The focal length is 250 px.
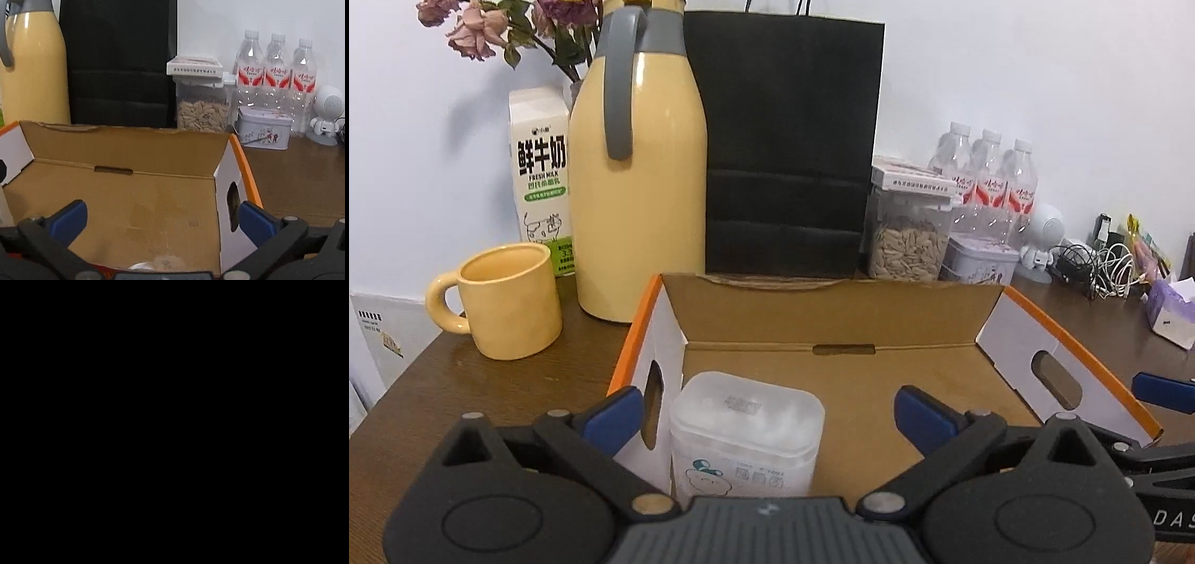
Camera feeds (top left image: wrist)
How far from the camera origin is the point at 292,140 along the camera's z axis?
0.513 m

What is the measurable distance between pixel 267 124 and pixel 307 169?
115mm

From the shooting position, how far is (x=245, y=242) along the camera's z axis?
0.164 m

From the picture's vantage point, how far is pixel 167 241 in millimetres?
240

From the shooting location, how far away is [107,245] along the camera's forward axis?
0.230 m

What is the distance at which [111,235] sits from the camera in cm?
24.3

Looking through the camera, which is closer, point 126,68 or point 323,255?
point 323,255

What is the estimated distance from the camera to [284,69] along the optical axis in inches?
19.20

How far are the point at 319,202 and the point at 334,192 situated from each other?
5.0 centimetres

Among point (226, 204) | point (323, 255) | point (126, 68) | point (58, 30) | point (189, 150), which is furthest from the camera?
point (126, 68)

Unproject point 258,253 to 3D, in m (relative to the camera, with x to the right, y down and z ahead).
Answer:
(0.026, 0.033, 0.066)

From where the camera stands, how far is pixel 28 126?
1.139 ft

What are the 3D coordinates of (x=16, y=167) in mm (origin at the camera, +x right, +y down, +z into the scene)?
(-232, 40, 325)

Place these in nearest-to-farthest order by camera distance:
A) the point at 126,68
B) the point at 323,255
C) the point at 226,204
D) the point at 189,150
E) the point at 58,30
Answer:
the point at 323,255
the point at 226,204
the point at 189,150
the point at 58,30
the point at 126,68

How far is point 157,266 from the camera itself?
0.209 meters

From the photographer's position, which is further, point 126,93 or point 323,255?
point 126,93

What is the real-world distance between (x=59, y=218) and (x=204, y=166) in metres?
0.262

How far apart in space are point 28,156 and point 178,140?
23.8cm

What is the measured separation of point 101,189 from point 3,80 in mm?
270

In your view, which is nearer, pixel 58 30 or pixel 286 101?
pixel 58 30

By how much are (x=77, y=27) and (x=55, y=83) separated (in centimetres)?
15.0

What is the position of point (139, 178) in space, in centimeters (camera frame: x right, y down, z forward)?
(-4.5, 5.3, 34.6)

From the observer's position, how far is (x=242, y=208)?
0.412ft
